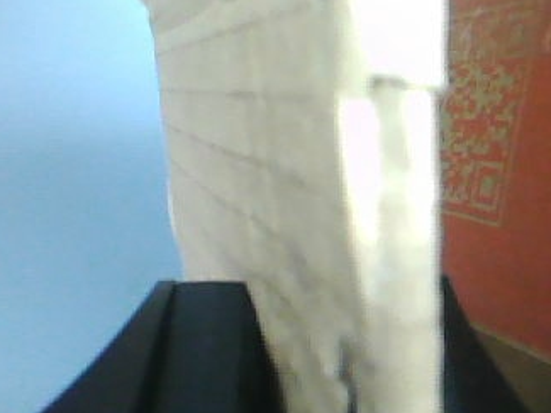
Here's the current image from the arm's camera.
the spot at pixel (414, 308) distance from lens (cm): 8
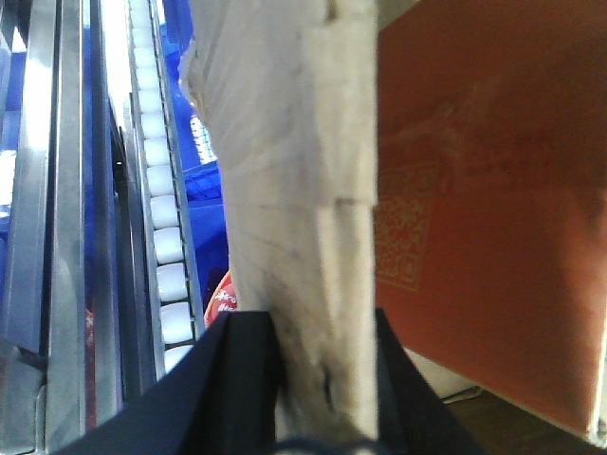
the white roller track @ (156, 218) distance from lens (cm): 41
